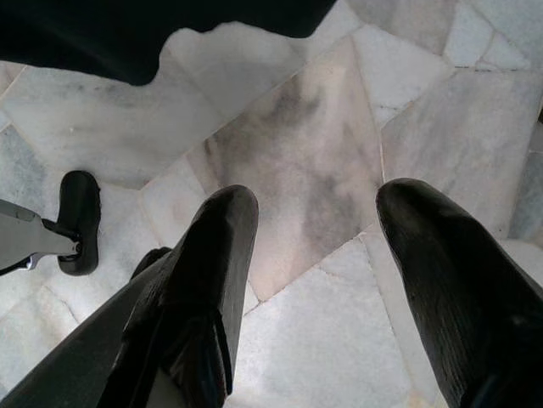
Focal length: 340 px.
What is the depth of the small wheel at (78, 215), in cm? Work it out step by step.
Real span ≈ 18.7 cm
Edge pixels: (75, 275), (81, 170)
Span in pixels = √((81 - 75)² + (275 - 170)²) = 105 px
Distance = focal length × real span / span in pixels = 340 × 18.7 / 105 = 60.6 cm
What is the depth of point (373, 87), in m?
0.638
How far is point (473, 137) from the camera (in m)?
0.651
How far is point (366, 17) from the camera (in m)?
0.629
